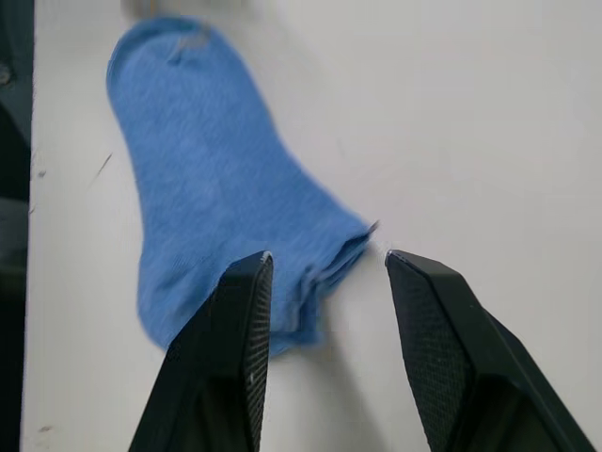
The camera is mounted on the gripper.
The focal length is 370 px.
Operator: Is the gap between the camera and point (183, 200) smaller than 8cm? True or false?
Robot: False.
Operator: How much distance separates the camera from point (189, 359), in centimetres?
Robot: 6.2cm.
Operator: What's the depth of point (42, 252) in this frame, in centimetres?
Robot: 18.8cm.
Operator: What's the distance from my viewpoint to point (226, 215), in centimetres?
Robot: 17.6cm.
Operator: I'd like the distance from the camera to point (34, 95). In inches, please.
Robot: 9.8in.
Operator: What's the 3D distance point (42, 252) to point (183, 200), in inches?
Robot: 3.2in.
